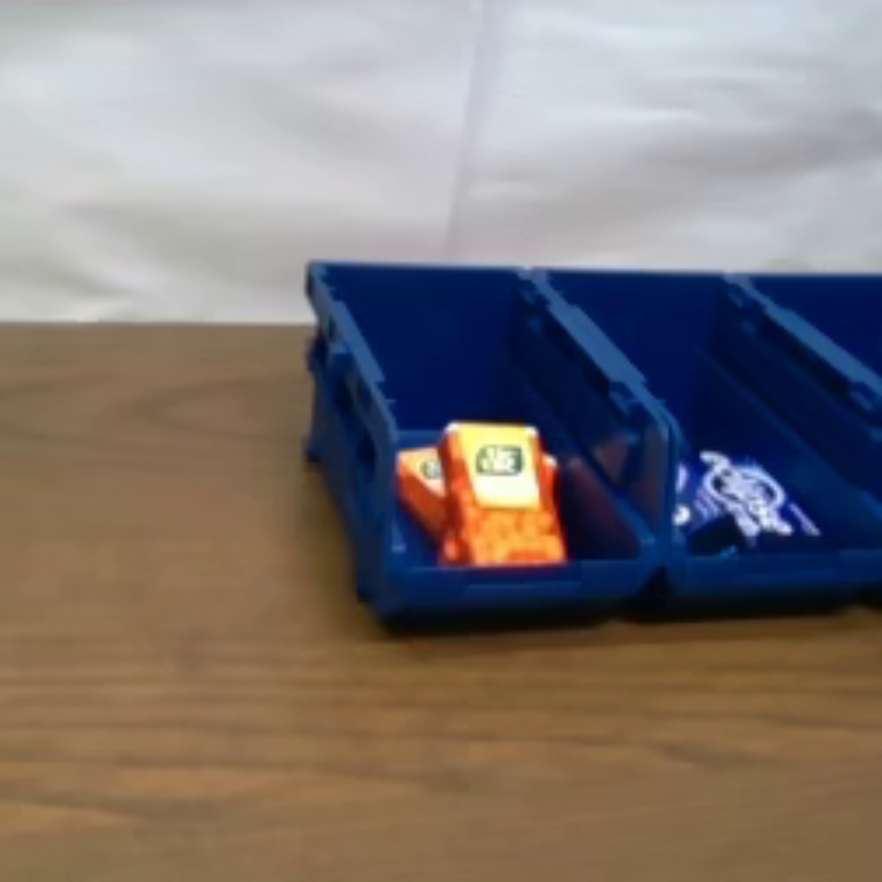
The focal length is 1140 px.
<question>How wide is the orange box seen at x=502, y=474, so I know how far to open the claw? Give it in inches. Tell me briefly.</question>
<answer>About 1.6 inches, judging by the image.</answer>
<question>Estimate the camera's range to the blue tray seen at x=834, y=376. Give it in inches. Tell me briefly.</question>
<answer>The camera is 17.3 inches from the blue tray seen at x=834, y=376.</answer>
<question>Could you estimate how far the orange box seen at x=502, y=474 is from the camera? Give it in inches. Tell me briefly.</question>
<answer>Somewhere near 16.2 inches.</answer>
